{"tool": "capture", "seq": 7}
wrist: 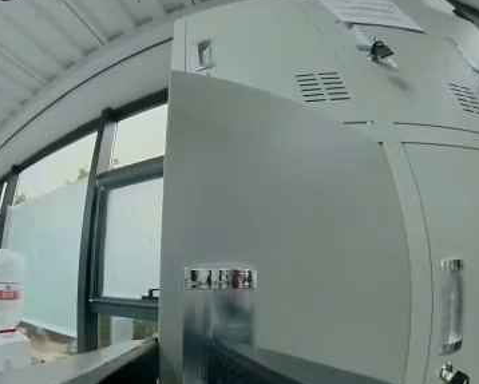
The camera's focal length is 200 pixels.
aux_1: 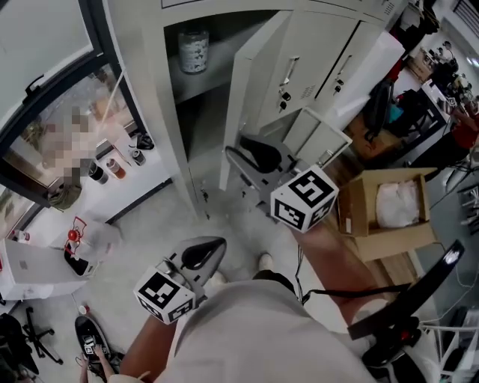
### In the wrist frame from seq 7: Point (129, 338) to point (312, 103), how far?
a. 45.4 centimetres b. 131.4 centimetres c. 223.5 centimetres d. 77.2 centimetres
b

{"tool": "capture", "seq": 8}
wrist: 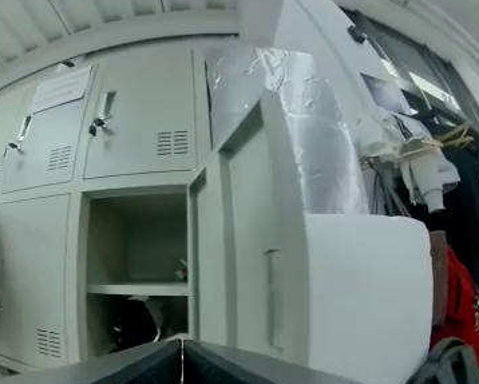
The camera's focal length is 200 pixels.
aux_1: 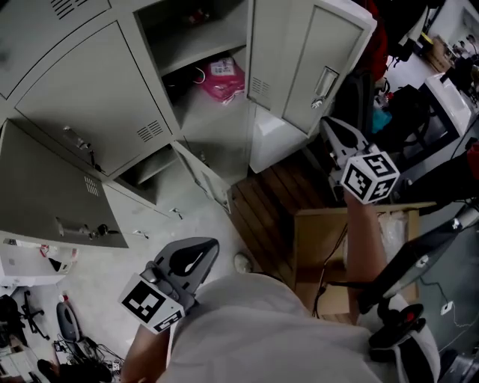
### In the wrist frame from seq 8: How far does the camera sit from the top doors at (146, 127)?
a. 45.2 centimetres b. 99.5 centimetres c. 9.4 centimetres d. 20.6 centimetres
a

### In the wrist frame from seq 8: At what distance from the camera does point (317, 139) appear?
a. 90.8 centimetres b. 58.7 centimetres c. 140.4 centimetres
b

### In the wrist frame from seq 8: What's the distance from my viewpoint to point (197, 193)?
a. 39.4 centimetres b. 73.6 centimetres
a

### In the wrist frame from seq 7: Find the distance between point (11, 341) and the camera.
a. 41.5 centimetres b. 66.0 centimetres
a

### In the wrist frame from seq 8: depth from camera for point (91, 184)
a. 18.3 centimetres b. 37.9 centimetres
b

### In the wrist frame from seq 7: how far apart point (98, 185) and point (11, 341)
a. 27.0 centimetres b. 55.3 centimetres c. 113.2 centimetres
c

